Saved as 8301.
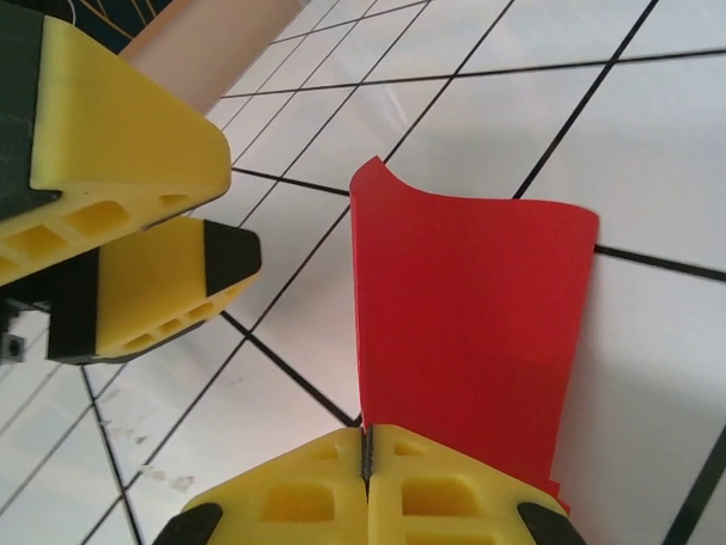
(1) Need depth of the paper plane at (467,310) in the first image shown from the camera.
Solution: 17.5 centimetres
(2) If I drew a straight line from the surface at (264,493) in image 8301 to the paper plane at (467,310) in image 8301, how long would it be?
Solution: 12.2 centimetres
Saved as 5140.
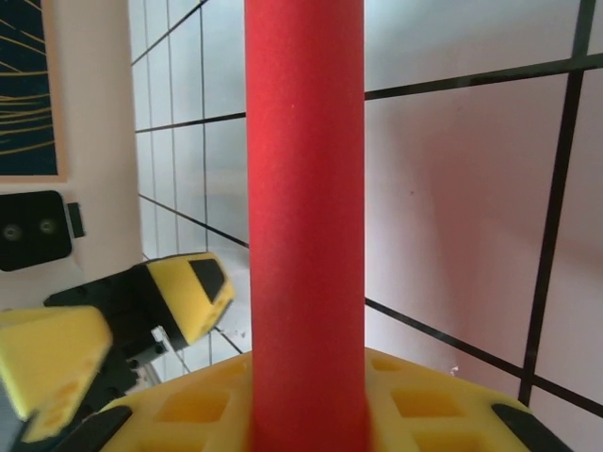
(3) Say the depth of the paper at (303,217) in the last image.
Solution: 5.5 centimetres
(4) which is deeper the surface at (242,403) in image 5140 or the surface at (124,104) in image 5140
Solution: The surface at (124,104) in image 5140
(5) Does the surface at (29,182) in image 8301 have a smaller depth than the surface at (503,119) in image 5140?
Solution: Yes
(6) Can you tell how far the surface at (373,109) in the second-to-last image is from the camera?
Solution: 33.1 centimetres
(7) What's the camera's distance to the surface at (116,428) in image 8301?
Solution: 27.6 centimetres
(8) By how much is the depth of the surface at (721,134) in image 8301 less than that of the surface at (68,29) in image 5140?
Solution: 39.2 centimetres
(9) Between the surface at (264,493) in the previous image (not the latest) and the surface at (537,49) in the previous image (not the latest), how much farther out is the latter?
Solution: 19.4 centimetres
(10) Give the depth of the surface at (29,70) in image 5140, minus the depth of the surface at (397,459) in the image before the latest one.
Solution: 46.9 centimetres
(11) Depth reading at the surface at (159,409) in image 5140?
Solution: 6.4 centimetres
